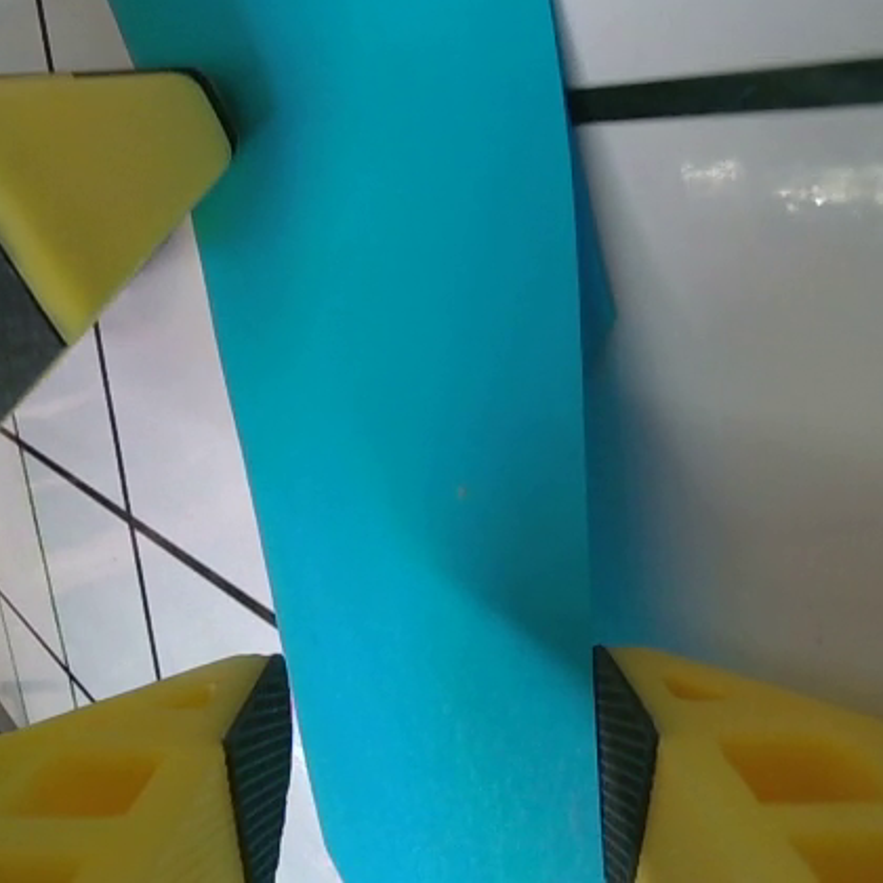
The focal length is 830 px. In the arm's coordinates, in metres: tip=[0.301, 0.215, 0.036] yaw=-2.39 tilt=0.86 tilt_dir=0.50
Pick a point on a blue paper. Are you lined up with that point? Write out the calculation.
Blue paper: pixel (385, 232)
Spot straight below the gripper: (570, 618)
Error right in the picture ~ -0.033 m
Error up in the picture ~ 0.047 m
Picture right, in the arm's axes = (cos(yaw), sin(yaw)) = (cos(-2.39), sin(-2.39)) = (-0.731, -0.683)
Picture up, in the arm's axes = (-sin(yaw), cos(yaw)) = (0.683, -0.731)
Move = error right * picture right + error up * picture up = -0.033 * (-0.731, -0.683) + 0.047 * (0.683, -0.731) = (0.056, -0.012) m
New position = tip + move = (0.301, 0.215) + (0.056, -0.012) = (0.357, 0.203) m
Distance to move = sqrt(0.056**2 + (-0.012)**2) = 0.057 m
Lined up (within 0.02 m)? 0.057 >= 0.02, so no
